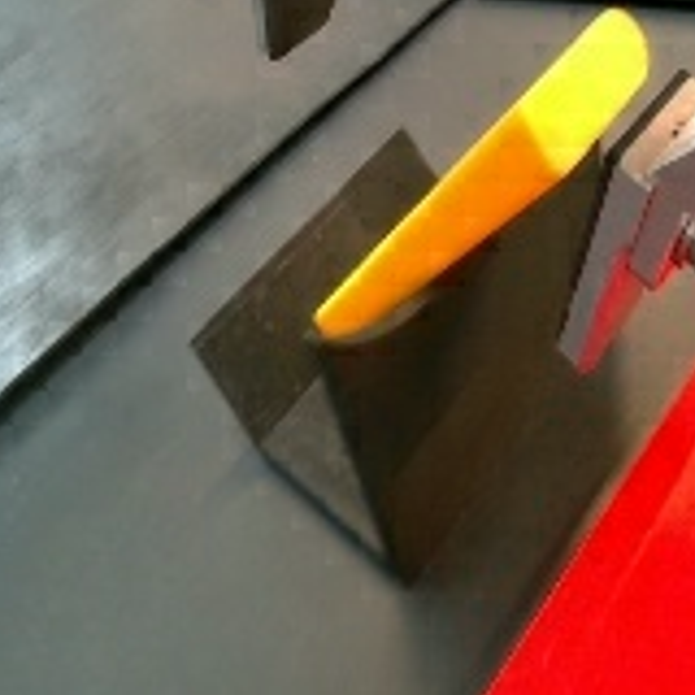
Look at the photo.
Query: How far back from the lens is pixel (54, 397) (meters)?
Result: Around 0.343 meters.
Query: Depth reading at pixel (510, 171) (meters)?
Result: Around 0.145 meters.
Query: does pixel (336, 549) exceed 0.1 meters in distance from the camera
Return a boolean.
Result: True
